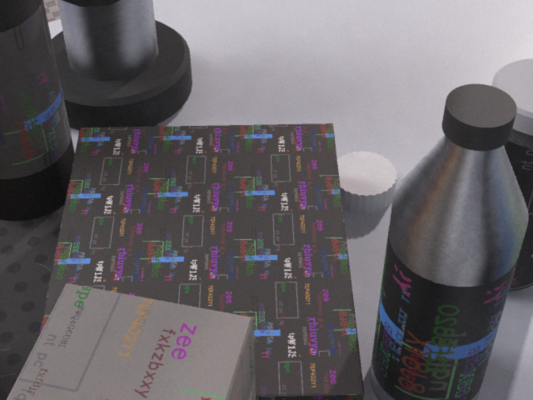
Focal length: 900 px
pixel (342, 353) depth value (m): 0.461
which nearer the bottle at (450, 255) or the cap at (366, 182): bottle
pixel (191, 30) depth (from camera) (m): 0.785
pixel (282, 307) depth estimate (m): 0.483
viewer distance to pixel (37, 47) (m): 0.545
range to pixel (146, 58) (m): 0.678
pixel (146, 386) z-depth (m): 0.297
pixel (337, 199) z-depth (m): 0.541
